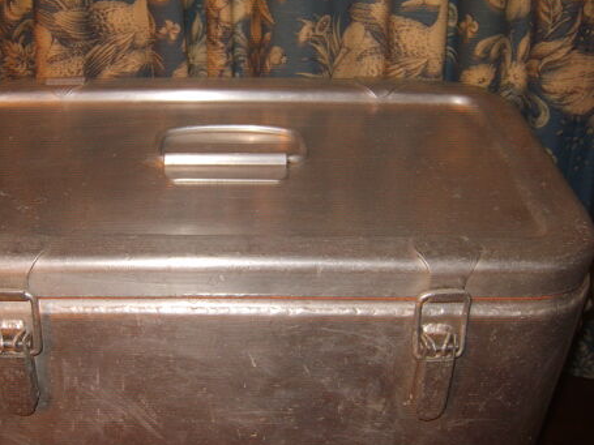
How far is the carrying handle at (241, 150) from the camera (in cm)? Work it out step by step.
Edge pixels: (161, 153), (304, 153)
Physical size ≈ 12.4 cm
Size in pixels = 304 − 161 = 143 px
Focal length ≈ 790 px
Distance from the camera = focal length × physical size / size in pixels = 790 × 12.4 / 143 = 68.5 cm
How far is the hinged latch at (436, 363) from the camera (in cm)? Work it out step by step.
Edge pixels: (445, 289), (427, 421)
Physical size ≈ 10.3 cm
Size in pixels = √((445 − 427)² + (421 − 289)²) = 133 px
Distance from the camera = focal length × physical size / size in pixels = 790 × 10.3 / 133 = 61.2 cm
